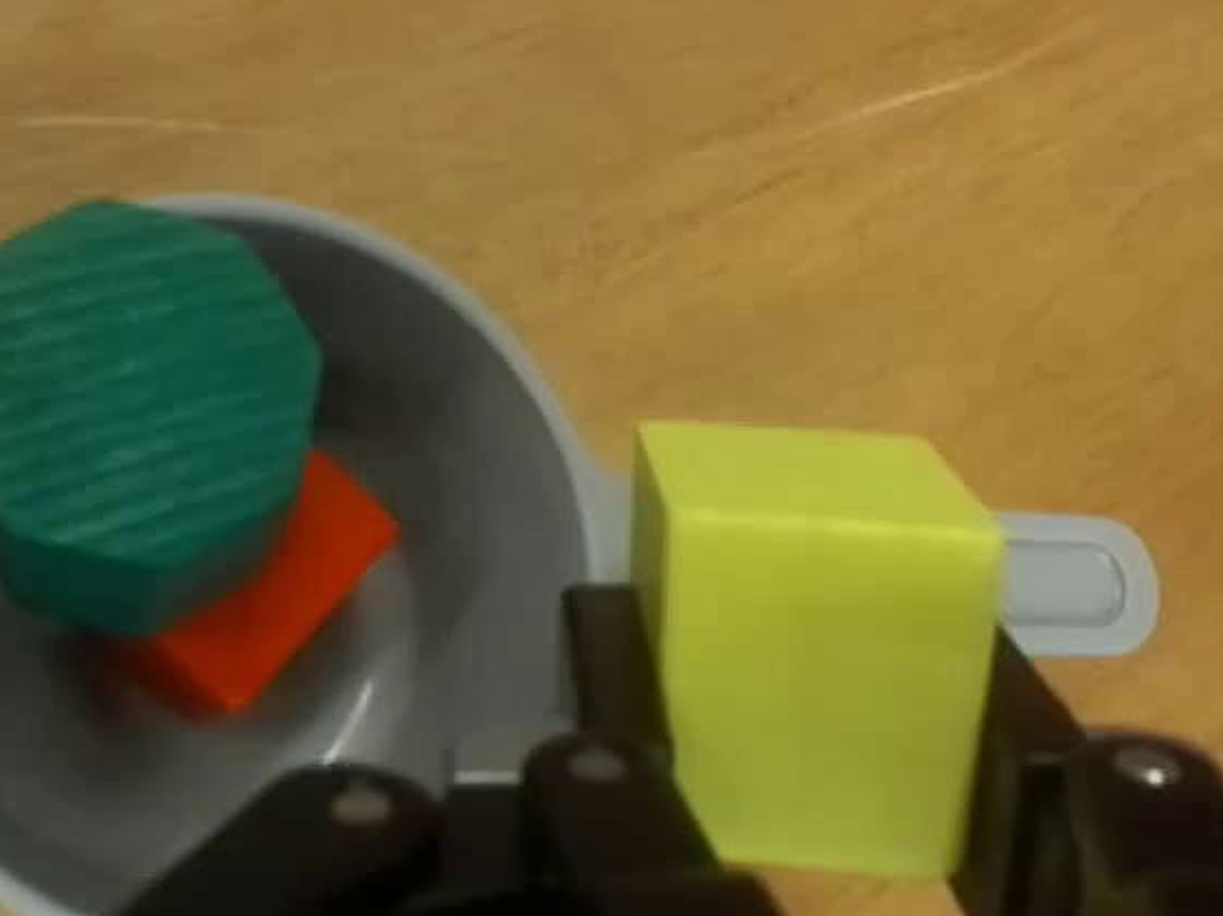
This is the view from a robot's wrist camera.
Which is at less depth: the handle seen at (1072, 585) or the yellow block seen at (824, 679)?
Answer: The yellow block.
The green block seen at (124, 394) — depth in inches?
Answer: About 6 inches.
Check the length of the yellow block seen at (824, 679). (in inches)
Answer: About 2 inches.
